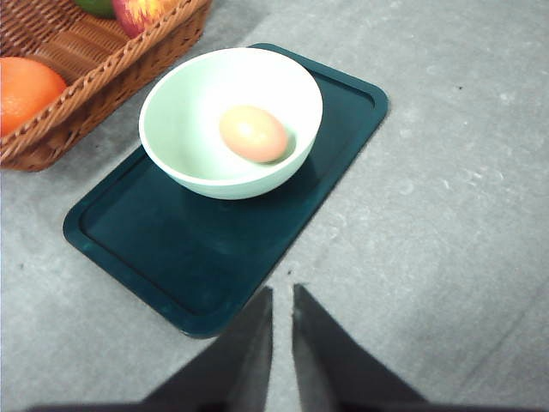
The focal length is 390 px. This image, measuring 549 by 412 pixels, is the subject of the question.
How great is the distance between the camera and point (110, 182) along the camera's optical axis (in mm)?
327

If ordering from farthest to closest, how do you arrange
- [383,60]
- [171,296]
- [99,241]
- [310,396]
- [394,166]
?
[383,60] → [394,166] → [99,241] → [171,296] → [310,396]

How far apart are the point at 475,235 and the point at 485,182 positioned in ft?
0.165

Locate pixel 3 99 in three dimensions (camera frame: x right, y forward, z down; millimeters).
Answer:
(-215, 300, -82)

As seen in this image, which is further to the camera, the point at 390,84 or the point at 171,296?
the point at 390,84

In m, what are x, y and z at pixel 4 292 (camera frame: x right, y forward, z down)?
(-0.205, 0.287, 0.065)

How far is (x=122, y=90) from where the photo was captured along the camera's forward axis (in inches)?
14.25

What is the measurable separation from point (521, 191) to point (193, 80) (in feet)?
0.903

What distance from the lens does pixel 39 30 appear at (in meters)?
0.425

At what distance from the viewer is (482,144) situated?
1.082ft

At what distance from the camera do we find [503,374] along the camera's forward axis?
0.790 feet

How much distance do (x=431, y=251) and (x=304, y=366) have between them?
8.49 inches

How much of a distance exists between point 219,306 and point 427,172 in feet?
0.642

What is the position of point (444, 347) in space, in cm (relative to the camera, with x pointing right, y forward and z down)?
(10.5, 25.1, 9.1)

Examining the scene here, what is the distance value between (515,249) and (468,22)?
0.855 ft

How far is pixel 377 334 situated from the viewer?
0.844 ft

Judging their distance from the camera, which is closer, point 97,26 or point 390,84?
point 390,84

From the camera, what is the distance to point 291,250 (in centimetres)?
29.2

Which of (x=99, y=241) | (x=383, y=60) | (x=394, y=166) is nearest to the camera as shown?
(x=99, y=241)

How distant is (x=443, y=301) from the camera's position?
265 mm

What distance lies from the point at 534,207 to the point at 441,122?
10.3 centimetres

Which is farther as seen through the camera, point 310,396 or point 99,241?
point 99,241

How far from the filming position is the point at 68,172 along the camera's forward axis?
0.341m
